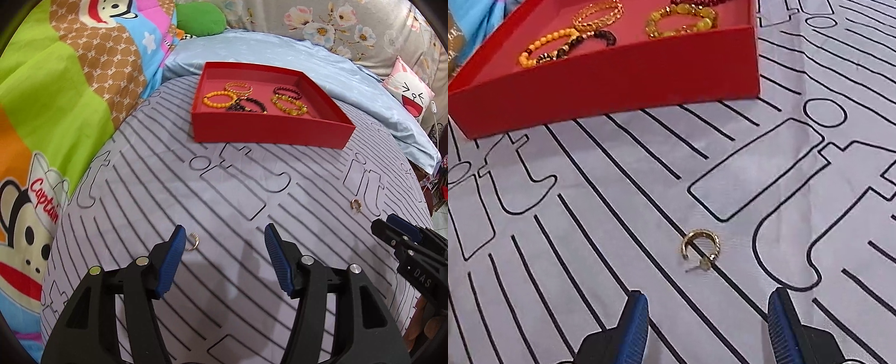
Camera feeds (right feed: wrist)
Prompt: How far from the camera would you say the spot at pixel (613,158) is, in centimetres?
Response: 21.8 cm from the camera.

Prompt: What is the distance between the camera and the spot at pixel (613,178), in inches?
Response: Looks like 8.2 in.

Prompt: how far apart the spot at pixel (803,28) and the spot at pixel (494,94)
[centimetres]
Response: Roughly 23.5 cm in a straight line.

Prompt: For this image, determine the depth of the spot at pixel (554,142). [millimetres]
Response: Roughly 245 mm.

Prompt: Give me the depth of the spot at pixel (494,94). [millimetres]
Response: 239 mm from the camera.

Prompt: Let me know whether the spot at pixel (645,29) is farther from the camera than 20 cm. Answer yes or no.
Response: Yes

